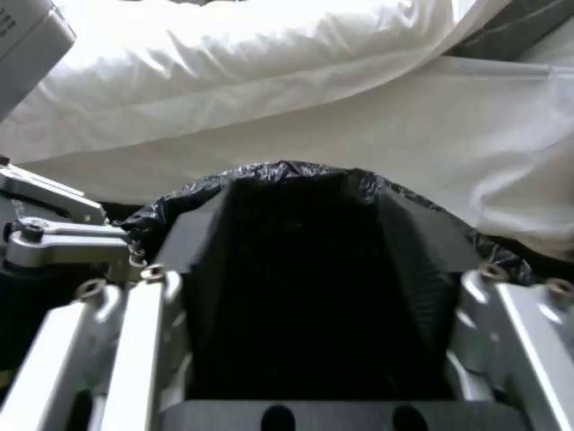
I'd like to know which is nearer the camera: the point at (155, 92) or the bin at pixel (311, 180). The bin at pixel (311, 180)
Estimate depth: the point at (327, 134). Use centimetres. Approximately 42.0 cm
Give me the depth of the point at (530, 127). Use centimetres. Approximately 44.4 cm
For this image, determine the depth of the point at (472, 24). Use centimetres. Approximately 42.8 cm
What's the straight distance from the bin at pixel (311, 180) over to the point at (470, 218) in centimetres? Approximately 40.9 cm
How far from the camera would you say the point at (470, 218) is in centimetres? Approximately 45.2 cm
